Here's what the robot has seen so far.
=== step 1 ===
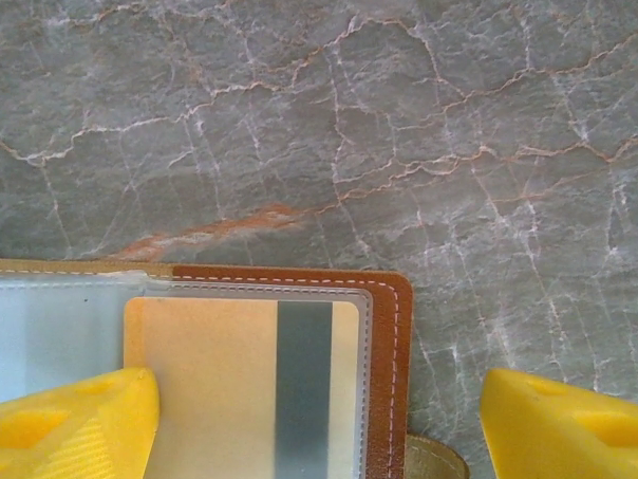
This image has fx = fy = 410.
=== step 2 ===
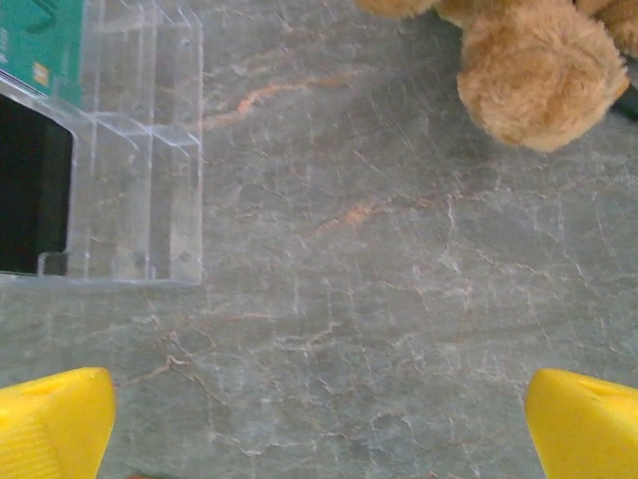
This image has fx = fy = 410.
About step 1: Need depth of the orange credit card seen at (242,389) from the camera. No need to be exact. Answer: 97 millimeters
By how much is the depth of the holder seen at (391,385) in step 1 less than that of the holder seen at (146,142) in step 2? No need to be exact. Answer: 193 millimeters
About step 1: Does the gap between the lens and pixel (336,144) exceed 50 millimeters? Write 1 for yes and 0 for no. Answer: 1
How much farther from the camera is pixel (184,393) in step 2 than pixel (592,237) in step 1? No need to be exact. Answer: 155 millimeters
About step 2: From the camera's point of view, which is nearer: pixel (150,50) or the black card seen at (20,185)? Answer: the black card seen at (20,185)
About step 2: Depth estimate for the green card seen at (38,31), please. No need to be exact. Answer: 225 millimeters
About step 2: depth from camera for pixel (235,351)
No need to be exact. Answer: 263 millimeters
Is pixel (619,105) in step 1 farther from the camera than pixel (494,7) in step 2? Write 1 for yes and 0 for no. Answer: 0
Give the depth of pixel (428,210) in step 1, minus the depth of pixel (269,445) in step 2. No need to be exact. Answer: -148 millimeters
